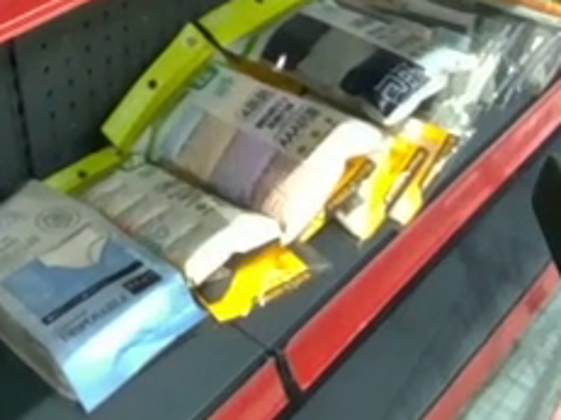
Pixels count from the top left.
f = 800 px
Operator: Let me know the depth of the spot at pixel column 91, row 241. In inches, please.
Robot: ~24 inches
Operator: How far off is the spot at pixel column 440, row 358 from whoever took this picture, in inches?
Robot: ~42 inches
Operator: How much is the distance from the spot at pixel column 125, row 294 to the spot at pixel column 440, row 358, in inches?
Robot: ~23 inches
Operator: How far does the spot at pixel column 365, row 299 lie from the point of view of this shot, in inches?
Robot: ~27 inches
